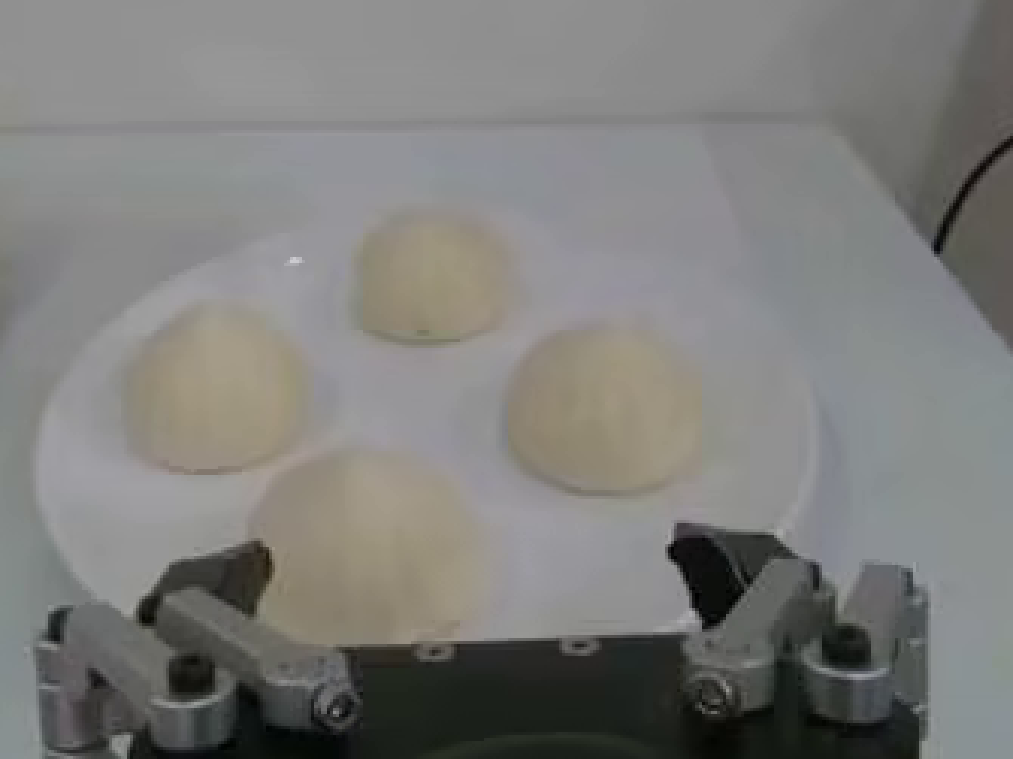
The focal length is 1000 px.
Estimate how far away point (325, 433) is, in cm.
43.1
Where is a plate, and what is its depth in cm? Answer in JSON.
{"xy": [400, 397], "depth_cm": 45.1}
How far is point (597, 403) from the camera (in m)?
0.391
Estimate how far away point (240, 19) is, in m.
0.735
